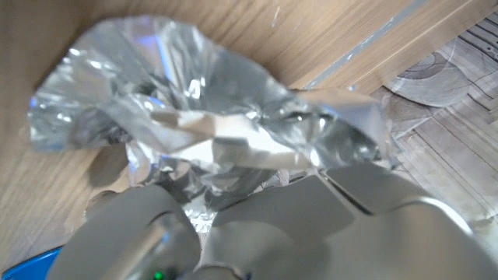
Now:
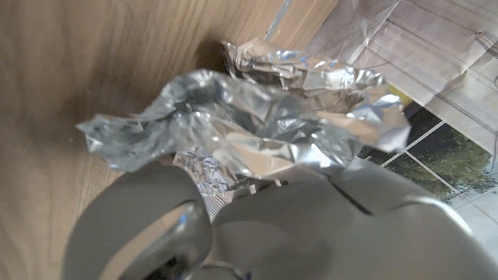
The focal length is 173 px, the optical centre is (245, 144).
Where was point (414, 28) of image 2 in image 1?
[440, 149]
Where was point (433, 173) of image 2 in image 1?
out of view
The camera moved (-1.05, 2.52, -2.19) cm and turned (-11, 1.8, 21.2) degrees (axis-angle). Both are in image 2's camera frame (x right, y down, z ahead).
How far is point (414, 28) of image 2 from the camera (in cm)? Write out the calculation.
Same point in image 1: (440, 149)
Lens distortion: small, but non-square pixels can throw off triangulation
Depth ≈ 31.7 cm
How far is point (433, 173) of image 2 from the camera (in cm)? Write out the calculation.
Same point in image 1: out of view, so can't triangulate
Depth ≈ 34.3 cm
